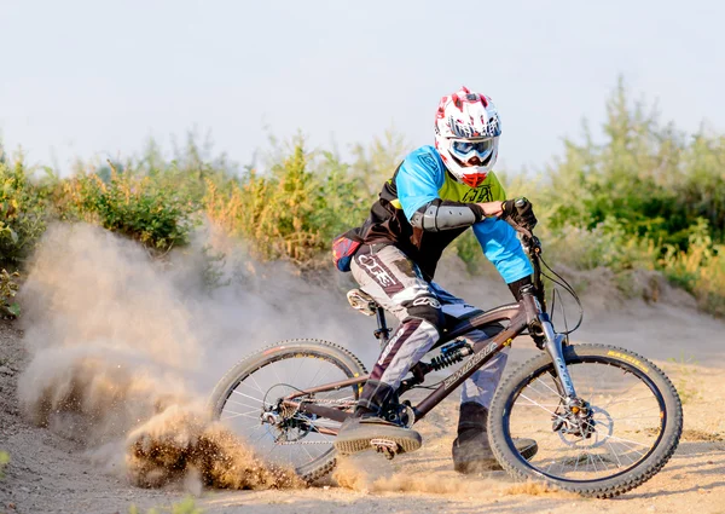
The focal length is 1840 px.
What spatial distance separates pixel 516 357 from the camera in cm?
1856

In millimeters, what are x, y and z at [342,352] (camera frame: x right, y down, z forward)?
(-114, 546, 10523)

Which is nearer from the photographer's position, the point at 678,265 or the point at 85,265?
the point at 85,265

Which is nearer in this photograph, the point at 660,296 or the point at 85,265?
the point at 85,265

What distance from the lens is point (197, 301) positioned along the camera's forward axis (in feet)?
56.0

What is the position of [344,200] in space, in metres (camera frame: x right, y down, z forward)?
(-0.21, -0.69, 22.37)

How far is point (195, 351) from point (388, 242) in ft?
14.5

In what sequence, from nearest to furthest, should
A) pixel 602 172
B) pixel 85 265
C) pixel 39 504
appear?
pixel 39 504 → pixel 85 265 → pixel 602 172

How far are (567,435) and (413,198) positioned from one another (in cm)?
159

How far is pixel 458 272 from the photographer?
23766 millimetres

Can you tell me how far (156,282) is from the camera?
16.1 m

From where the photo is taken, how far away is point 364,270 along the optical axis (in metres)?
10.2

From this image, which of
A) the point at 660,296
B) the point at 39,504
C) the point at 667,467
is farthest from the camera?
the point at 660,296

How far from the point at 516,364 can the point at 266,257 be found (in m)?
3.64

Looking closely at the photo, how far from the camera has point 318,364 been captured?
1069 centimetres

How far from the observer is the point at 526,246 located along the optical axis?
9.41 meters

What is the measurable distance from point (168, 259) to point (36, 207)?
2.11 metres

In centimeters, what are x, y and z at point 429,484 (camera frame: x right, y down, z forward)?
(37, 124, 1001)

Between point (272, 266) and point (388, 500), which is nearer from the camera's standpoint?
point (388, 500)

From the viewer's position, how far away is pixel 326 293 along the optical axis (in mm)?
20312

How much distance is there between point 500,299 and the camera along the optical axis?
23.6m

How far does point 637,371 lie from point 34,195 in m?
7.84

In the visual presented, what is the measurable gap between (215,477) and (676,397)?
2647 millimetres
